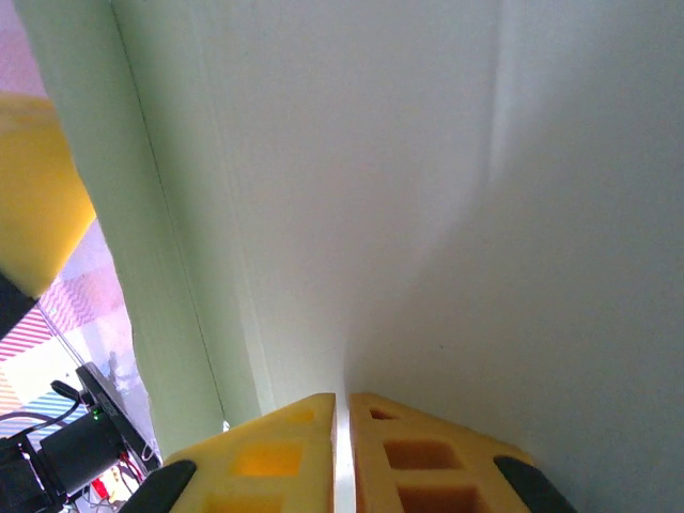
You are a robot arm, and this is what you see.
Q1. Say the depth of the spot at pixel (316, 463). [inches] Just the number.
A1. 2.5

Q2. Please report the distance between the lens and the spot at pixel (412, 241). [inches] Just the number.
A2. 2.4

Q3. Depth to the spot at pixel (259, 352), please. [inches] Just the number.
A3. 4.5

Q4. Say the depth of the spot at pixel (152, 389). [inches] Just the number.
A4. 5.1

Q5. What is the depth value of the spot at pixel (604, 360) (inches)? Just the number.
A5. 1.9

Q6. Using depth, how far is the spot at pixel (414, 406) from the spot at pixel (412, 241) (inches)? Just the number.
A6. 1.3

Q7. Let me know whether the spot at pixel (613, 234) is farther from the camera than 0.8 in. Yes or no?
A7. yes

